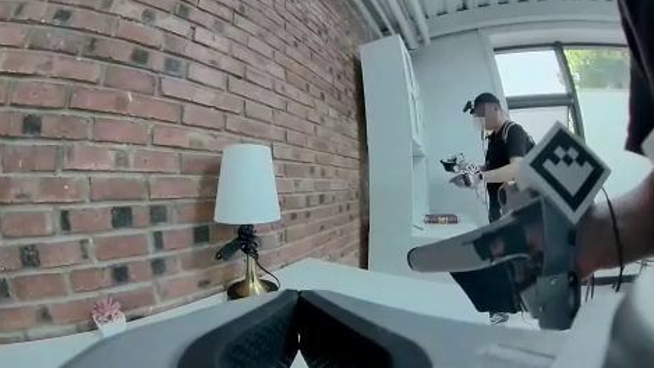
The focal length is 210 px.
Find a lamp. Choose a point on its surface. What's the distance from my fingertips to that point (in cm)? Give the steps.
Where the fingertips would meet: at (313, 287), depth ≈ 11.0 cm
Lamp: at (246, 191), depth ≈ 44.1 cm
Forward = object depth − fingertip depth = 44.1 − 11.0 = 33.1 cm
Right of the fingertips ≈ -12.0 cm
Down from the fingertips ≈ -5.2 cm
Total distance = √(forward² + right² + down²) = √(33.1² + (-12.0)² + (-5.2)²) = 35.6 cm
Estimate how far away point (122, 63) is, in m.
0.330
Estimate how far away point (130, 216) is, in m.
0.367
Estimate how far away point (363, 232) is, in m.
1.287
